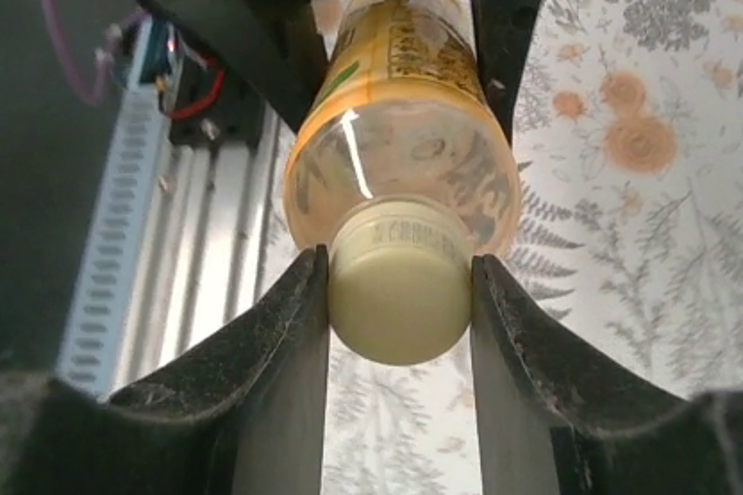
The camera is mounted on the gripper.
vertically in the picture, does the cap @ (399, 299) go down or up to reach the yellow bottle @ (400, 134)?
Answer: Up.
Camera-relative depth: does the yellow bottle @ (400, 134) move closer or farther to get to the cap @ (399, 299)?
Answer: Closer.
